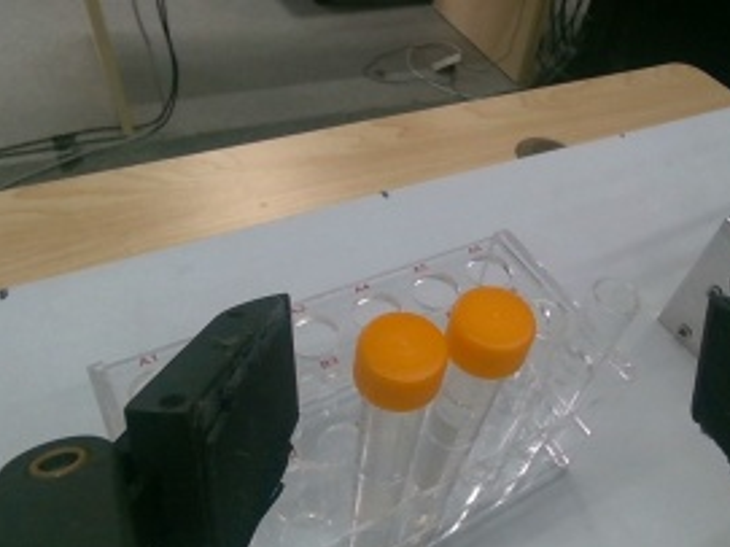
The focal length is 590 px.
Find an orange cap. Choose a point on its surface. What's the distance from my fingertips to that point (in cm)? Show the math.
Where the fingertips would meet: pixel (485, 362), depth ≈ 11.4 cm
Orange cap: pixel (402, 348), depth ≈ 12.9 cm
Ahead = object depth - fingertip depth = 12.9 - 11.4 = 1.5 cm
Right of the fingertips ≈ -1.7 cm
Down from the fingertips ≈ -0.2 cm
Total distance = √(ahead² + right² + down²) = √(1.5² + (-1.7)² + (-0.2)²) = 2.3 cm
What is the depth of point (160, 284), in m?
0.286
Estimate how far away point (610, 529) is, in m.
0.239
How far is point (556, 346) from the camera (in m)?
0.201
